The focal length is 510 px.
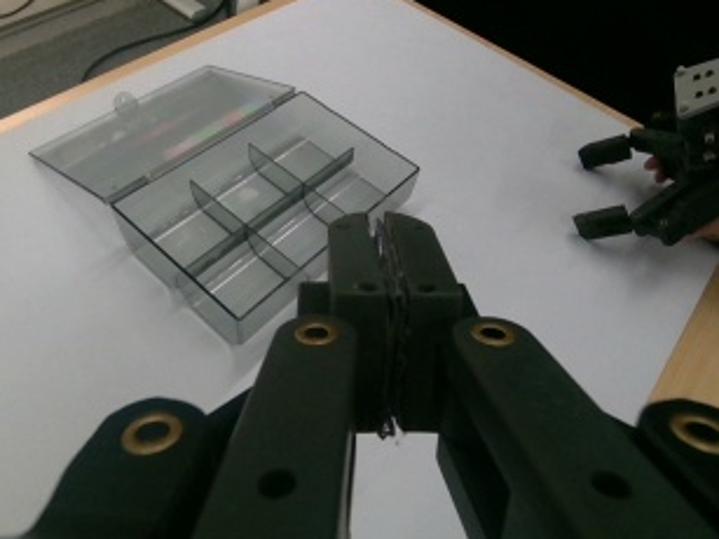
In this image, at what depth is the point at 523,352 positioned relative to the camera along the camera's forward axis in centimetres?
7.5

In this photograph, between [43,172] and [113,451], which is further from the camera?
[43,172]

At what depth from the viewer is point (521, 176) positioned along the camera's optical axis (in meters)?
0.464

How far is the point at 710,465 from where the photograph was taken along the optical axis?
0.057 meters

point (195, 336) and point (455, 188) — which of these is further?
point (455, 188)

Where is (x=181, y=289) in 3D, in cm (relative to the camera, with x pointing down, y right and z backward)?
(1.3, -11.8, -33.1)

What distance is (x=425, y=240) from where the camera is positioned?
107 mm

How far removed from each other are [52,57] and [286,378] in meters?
1.804

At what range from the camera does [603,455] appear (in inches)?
2.19

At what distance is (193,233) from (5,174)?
15.9 cm

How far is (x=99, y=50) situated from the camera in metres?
1.536

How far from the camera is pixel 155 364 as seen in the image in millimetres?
312

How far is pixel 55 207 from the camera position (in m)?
0.372

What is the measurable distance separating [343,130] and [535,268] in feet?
0.616

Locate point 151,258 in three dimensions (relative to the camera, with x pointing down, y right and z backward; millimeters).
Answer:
(-7, -138, -332)

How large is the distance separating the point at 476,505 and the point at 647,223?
1.232ft

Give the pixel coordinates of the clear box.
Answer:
(244, 205)

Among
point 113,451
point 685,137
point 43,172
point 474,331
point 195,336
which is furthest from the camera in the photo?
point 43,172
